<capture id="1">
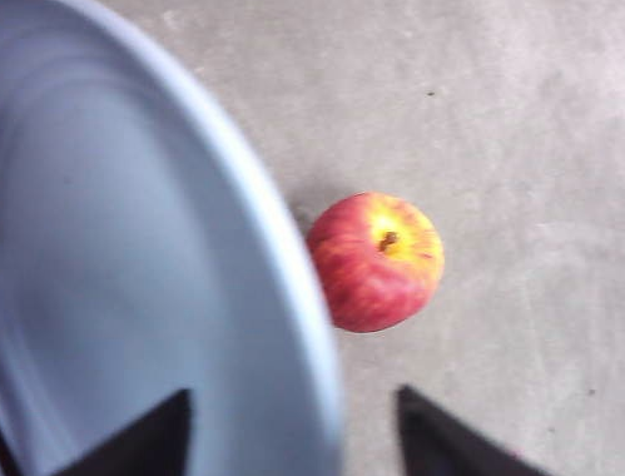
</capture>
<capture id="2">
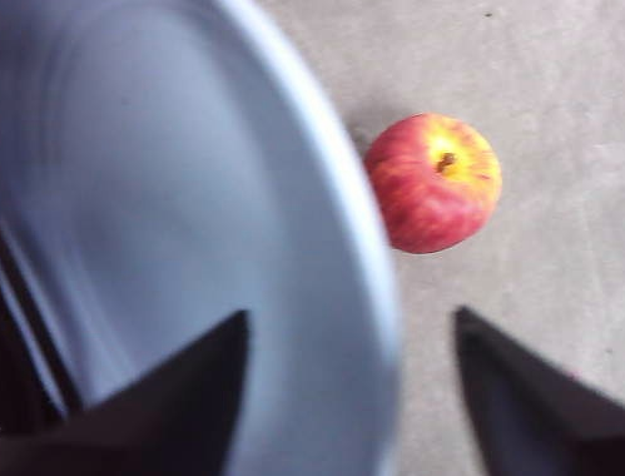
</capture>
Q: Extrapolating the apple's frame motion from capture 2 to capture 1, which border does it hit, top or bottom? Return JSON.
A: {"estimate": "bottom"}
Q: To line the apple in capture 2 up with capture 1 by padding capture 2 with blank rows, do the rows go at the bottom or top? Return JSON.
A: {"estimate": "top"}
